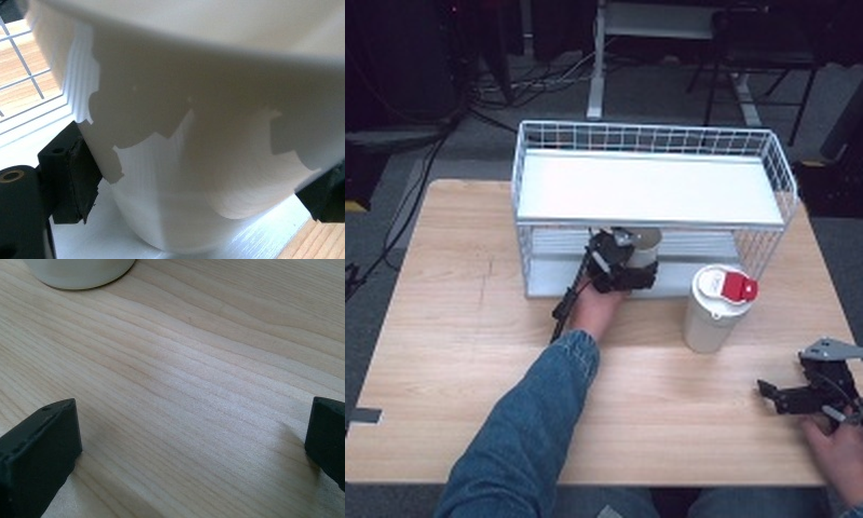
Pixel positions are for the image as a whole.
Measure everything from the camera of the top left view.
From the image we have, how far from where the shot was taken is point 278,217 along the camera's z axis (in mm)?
113

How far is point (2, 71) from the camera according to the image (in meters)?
0.192

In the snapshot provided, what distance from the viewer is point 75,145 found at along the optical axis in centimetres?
7.6

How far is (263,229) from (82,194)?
0.084 metres

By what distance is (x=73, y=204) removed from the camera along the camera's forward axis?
0.075m

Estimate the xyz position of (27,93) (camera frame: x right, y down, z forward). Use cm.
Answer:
(-10.8, -2.7, 17.5)

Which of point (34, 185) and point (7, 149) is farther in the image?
point (7, 149)

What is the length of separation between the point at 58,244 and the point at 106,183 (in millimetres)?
30

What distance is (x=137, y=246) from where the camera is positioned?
0.298ft

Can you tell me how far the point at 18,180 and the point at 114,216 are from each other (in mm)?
44

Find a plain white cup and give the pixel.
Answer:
[216, 134]

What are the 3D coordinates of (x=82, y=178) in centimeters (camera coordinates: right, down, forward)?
(-3.0, 1.6, 7.7)

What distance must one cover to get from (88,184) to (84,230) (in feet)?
0.117

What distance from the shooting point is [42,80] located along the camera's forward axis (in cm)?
18.4

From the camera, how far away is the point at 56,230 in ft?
0.305

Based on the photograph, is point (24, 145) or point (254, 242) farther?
point (24, 145)

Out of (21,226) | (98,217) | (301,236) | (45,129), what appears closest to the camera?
(21,226)

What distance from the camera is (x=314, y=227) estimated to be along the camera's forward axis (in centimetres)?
12.6
